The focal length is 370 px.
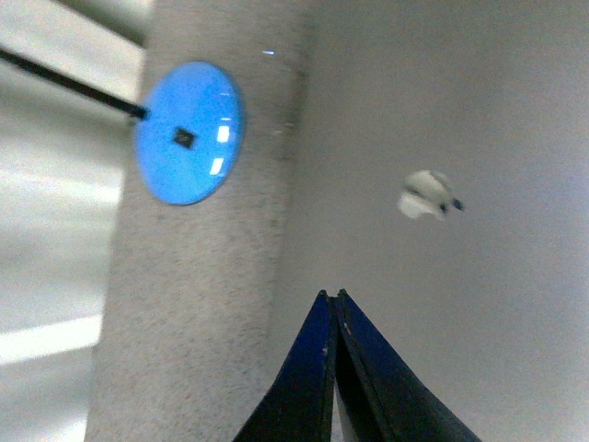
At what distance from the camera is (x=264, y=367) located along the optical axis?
29.3 cm

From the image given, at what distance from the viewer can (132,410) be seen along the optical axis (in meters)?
0.380

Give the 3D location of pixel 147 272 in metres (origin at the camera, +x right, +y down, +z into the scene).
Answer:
(-0.154, 0.048, 0.385)

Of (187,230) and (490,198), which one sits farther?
(187,230)

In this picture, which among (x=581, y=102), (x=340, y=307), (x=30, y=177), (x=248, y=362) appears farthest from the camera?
(x=30, y=177)

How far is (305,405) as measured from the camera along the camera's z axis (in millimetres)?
61

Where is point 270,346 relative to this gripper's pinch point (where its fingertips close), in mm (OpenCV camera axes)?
(-29, 76, 186)

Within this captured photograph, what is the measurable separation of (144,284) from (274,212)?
0.180 m

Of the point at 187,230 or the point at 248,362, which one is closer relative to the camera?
the point at 248,362

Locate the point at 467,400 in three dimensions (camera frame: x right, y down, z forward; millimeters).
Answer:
(98, 98, 206)

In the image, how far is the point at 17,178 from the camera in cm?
33.2

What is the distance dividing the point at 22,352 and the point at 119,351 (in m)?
0.088

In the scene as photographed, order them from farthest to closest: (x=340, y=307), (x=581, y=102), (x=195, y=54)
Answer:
(x=195, y=54)
(x=581, y=102)
(x=340, y=307)

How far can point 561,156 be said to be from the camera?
19.2cm

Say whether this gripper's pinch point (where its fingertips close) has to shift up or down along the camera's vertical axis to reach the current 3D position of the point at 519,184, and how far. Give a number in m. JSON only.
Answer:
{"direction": "up", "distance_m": 0.042}

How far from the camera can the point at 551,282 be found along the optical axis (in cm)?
18.9

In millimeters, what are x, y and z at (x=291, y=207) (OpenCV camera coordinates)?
(-2, -15, 291)

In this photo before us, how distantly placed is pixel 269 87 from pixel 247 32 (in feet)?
0.222

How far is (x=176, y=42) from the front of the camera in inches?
15.80

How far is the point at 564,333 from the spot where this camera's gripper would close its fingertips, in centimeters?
15.5

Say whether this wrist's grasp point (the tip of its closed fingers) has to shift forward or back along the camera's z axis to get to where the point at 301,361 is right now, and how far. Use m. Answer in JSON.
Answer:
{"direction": "back", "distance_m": 0.031}

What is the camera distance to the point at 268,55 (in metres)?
0.324

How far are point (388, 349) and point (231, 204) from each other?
10.54 inches

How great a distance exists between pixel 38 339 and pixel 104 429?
0.419 ft

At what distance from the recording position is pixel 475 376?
0.671 ft

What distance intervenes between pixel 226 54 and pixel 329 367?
0.351 metres
